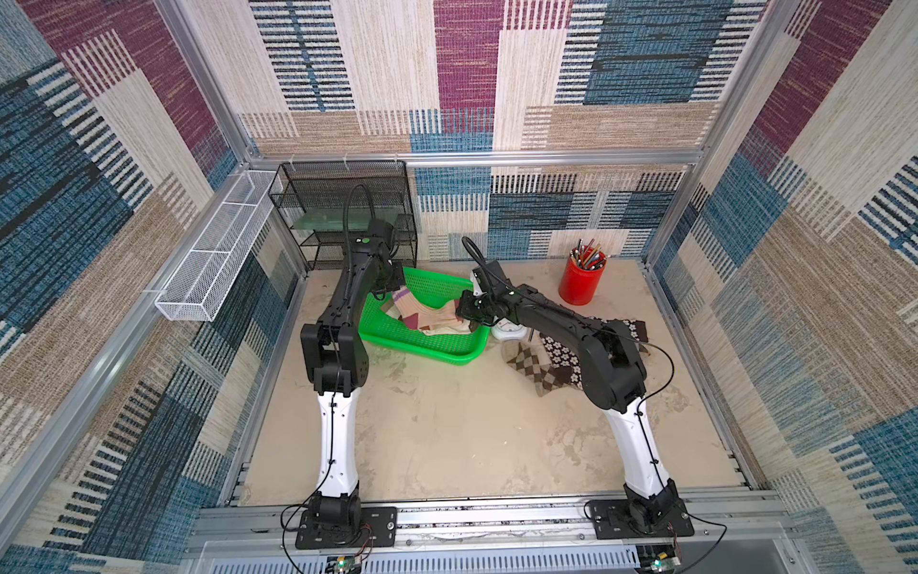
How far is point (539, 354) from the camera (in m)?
1.006
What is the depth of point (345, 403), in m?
0.634
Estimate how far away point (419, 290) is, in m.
1.115
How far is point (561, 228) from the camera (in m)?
1.180
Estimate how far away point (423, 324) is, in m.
1.008
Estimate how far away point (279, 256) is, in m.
1.125
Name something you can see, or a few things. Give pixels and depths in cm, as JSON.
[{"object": "red pencil cup", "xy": [580, 276], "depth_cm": 101.0}]
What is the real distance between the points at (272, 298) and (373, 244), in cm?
53.3
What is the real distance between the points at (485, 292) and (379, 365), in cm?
38.3
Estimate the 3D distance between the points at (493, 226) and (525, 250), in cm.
15.6
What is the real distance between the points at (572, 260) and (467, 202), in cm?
35.6
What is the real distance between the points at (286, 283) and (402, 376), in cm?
52.3
